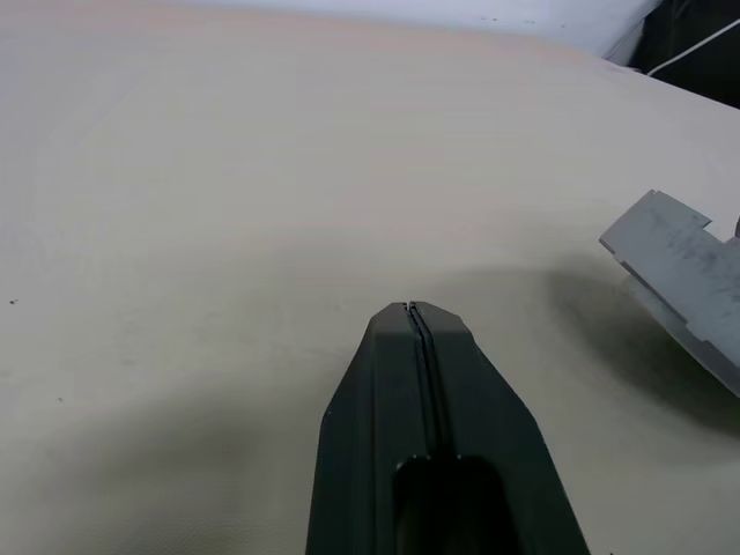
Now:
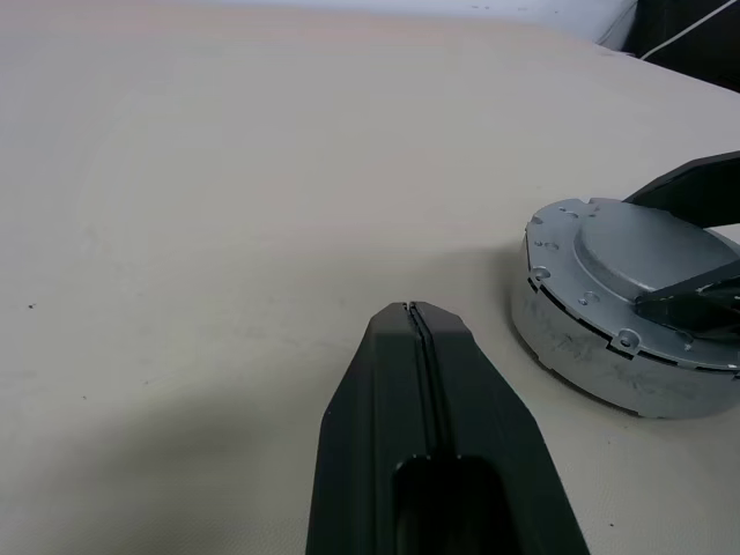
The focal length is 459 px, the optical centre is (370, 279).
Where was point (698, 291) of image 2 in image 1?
moved
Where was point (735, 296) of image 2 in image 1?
out of view
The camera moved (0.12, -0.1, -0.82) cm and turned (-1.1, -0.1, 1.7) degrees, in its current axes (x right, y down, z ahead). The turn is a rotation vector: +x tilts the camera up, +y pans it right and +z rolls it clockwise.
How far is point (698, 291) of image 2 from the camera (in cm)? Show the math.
Match in image 1: it moved, so can't triangulate
Estimated depth ≈ 12.5 cm
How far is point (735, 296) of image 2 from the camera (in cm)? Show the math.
Match in image 1: out of view, so can't triangulate
Estimated depth ≈ 12.1 cm
